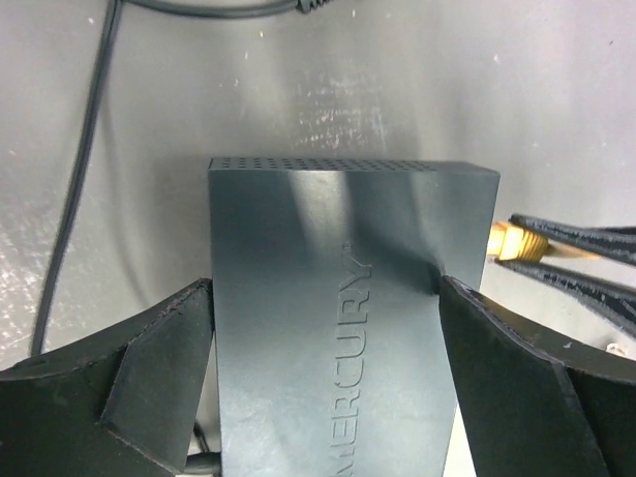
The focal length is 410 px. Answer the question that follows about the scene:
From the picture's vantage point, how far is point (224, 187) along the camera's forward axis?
0.121 metres

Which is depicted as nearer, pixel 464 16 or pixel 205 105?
pixel 205 105

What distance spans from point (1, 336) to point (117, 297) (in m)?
0.039

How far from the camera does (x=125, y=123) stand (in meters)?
0.143

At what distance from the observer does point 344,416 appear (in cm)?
15.8

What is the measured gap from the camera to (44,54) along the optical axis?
0.129 m

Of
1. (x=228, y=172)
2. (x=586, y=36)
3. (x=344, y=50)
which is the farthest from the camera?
(x=586, y=36)

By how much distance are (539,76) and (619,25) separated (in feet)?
0.204

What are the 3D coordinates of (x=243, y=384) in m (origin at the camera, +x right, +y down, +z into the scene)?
(-0.027, 0.052, 0.145)

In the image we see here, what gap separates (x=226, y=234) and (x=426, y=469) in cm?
13.8

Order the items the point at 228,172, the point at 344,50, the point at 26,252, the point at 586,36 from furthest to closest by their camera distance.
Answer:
1. the point at 586,36
2. the point at 344,50
3. the point at 26,252
4. the point at 228,172

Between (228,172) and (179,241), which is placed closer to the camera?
(228,172)

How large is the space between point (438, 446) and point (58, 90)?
0.657 ft

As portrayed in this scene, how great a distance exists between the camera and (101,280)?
15.2 centimetres

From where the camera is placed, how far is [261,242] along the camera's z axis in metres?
0.130

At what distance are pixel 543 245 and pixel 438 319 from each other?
0.052 m

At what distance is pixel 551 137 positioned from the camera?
0.715 ft

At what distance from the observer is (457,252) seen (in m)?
0.145

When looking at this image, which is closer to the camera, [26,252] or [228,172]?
[228,172]

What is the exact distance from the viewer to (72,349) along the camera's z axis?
0.086 m

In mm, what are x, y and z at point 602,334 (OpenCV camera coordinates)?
(202, 69, 281)

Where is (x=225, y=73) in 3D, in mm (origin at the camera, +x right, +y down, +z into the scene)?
(-34, -61, 151)

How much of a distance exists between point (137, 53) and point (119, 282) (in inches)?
3.28
